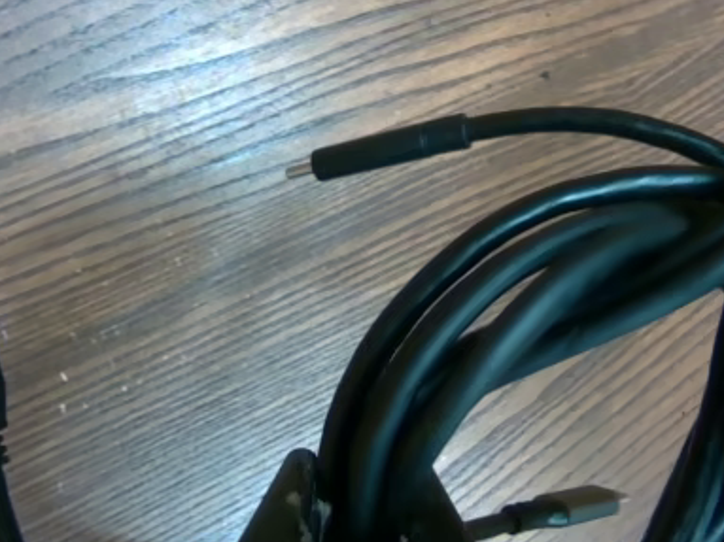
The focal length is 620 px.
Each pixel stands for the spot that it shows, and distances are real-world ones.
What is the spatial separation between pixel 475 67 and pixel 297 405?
148mm

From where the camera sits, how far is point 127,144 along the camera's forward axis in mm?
204

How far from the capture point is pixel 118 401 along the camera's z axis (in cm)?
21.3

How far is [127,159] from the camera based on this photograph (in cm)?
20.5

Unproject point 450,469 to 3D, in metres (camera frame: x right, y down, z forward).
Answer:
(0.037, 0.083, 0.257)

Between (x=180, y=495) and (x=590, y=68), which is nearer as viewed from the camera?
(x=180, y=495)

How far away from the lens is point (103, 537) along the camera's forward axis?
0.713 ft

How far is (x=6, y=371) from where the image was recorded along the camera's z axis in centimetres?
20.1

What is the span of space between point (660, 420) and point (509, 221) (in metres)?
0.23

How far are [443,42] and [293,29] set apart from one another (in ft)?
0.19

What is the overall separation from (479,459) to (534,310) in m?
0.19

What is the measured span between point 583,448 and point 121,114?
0.774 feet

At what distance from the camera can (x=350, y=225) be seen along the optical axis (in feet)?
0.76

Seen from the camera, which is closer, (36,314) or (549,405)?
(36,314)

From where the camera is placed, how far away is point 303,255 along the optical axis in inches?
8.95

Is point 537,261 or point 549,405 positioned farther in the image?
point 549,405

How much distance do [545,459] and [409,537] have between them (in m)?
0.22

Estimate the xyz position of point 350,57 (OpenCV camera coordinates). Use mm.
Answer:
(-4, -78, 224)

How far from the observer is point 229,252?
219mm

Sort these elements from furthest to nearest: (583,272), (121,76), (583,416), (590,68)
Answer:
1. (583,416)
2. (590,68)
3. (121,76)
4. (583,272)

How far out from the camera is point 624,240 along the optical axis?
9.3 cm

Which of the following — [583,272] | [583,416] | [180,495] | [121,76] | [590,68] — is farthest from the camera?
[583,416]

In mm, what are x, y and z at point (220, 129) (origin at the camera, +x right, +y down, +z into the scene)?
(-49, -49, 213)
